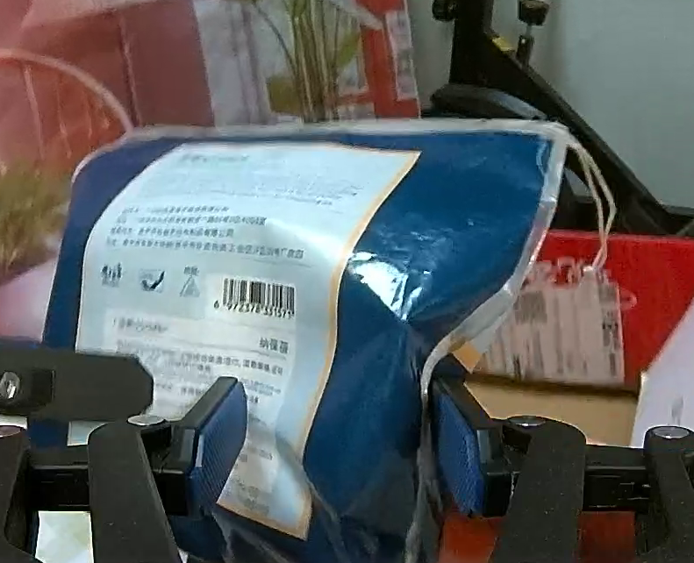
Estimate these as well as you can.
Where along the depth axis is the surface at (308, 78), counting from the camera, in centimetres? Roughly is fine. 91 centimetres
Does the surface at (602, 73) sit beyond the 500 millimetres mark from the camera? yes
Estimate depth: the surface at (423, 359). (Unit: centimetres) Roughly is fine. 14 centimetres
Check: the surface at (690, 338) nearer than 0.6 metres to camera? yes
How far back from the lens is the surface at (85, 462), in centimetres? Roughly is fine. 9 centimetres
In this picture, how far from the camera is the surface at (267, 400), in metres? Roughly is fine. 0.14 metres
